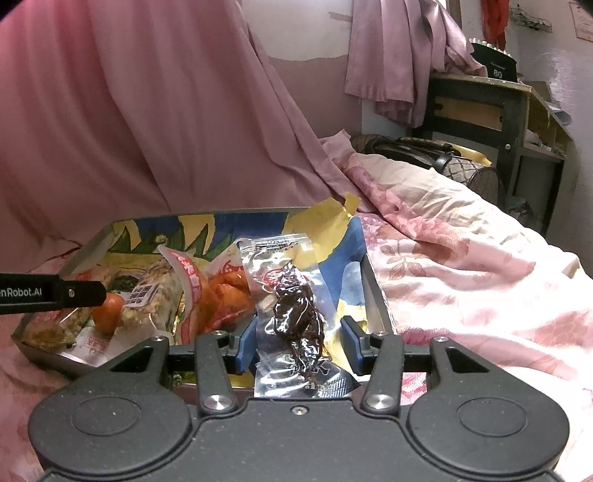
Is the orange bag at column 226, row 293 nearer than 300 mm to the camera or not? Yes.
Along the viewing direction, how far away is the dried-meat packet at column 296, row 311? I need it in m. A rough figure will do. Approximately 0.14 m.
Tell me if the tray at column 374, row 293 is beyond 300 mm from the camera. No.
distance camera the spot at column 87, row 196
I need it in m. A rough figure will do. Approximately 0.36 m.
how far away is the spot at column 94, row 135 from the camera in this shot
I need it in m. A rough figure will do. Approximately 0.34 m.
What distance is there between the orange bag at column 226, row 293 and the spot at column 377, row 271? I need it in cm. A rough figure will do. Approximately 17 cm.
